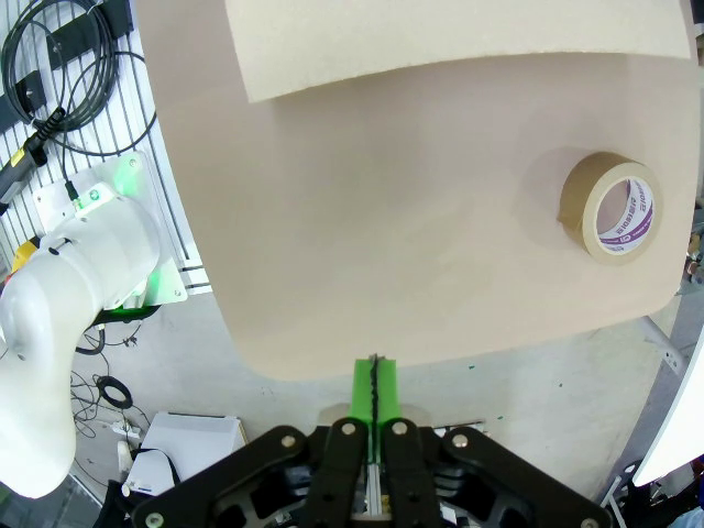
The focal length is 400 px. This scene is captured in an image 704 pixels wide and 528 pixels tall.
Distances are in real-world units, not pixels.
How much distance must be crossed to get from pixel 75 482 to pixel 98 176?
318.3 centimetres

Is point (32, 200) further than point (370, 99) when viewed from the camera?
Yes

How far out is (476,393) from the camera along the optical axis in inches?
66.43

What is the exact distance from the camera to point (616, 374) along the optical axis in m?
1.659

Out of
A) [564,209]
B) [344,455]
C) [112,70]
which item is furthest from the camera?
[112,70]

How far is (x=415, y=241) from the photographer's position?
1.258 ft

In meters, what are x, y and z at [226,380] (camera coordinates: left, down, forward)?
(0.572, 0.484, 1.677)

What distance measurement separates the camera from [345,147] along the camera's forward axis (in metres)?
0.342

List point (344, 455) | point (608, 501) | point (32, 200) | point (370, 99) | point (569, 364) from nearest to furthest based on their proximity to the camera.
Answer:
1. point (344, 455)
2. point (370, 99)
3. point (32, 200)
4. point (569, 364)
5. point (608, 501)

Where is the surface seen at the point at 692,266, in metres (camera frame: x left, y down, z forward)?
(-1.075, -0.021, 0.905)

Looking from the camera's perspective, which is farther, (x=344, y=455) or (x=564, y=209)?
(x=564, y=209)

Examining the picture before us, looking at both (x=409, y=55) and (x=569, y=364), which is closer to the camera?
(x=409, y=55)

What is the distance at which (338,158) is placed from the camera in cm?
34.6

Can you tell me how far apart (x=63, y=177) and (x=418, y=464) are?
0.643m

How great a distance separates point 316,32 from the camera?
205 mm

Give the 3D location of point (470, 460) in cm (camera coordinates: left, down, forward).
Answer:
(-3.0, 4.8, 8.9)

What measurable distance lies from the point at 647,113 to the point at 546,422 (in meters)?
1.917

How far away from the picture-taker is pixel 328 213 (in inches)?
14.59

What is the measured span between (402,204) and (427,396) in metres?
1.496

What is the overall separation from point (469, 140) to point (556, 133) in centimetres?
9.2

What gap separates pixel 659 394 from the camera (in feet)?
5.771

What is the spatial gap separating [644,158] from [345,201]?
33.4 centimetres

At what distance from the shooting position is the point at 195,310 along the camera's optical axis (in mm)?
1530
